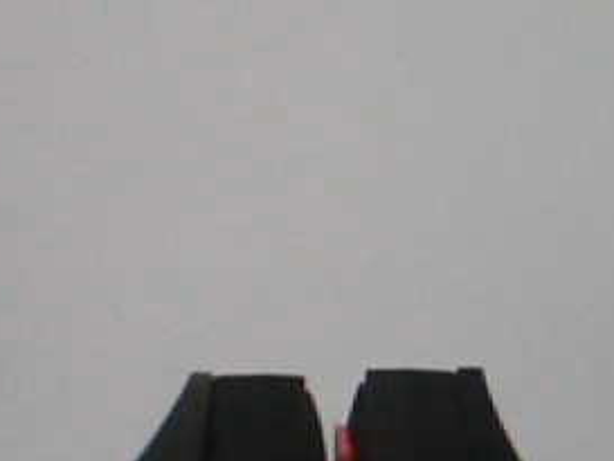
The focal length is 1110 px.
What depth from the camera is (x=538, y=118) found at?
776 mm

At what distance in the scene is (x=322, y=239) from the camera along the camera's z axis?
0.741 meters

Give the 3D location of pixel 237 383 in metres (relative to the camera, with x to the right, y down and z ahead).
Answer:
(-0.007, 0.015, 0.112)

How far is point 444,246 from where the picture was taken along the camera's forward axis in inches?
30.07

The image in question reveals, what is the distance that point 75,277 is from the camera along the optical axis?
2.296 ft

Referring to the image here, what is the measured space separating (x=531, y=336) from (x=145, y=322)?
271 millimetres

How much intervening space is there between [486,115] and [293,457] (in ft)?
2.245

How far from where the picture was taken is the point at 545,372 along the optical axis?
0.789 meters

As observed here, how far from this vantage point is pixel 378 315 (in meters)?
0.754

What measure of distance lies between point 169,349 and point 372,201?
165 mm

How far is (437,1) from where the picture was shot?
0.749 m

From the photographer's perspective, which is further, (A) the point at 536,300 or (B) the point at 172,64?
(A) the point at 536,300

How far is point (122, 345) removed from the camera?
710mm

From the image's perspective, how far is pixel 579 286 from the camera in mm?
793

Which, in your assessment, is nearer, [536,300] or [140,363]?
[140,363]

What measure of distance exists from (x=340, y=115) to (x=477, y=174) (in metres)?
0.107

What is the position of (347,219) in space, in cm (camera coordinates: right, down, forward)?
(2.7, -0.8, 74.4)

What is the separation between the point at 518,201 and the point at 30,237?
331 mm

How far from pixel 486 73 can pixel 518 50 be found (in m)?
0.029

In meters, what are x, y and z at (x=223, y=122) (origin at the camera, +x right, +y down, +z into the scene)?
(-0.054, -0.070, 0.718)
